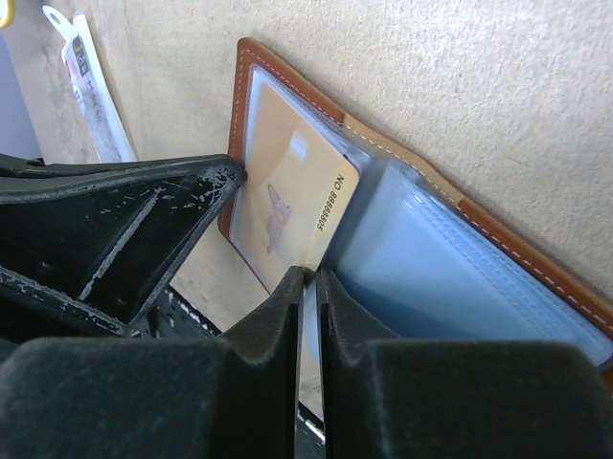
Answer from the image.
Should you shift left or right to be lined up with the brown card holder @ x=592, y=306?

right

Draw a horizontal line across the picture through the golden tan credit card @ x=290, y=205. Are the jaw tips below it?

yes

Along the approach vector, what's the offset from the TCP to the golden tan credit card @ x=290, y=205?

0.017 m

